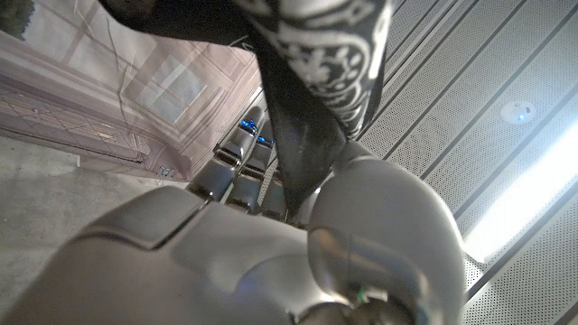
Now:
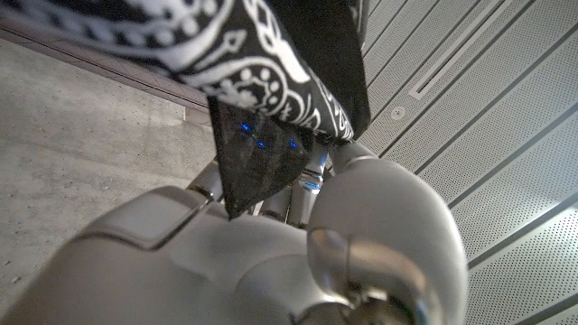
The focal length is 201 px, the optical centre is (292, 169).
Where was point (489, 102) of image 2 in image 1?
[386, 154]
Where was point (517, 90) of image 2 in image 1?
[403, 146]
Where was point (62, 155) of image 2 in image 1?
out of view
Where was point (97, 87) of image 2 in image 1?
out of view
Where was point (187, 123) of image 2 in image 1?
[82, 170]
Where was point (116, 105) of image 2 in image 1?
out of view
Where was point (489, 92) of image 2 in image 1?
[386, 146]
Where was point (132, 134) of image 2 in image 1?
out of view
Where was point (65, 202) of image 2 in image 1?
out of view
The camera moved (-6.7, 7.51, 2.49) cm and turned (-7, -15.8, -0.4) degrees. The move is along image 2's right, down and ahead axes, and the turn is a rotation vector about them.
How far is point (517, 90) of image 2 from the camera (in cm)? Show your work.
Same point in image 1: (403, 146)
Lens distortion: small, but non-square pixels can throw off triangulation
Estimated depth ~ 83.8 cm
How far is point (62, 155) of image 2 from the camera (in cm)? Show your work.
Same point in image 1: out of view, so can't triangulate
Estimated depth ~ 42.0 cm
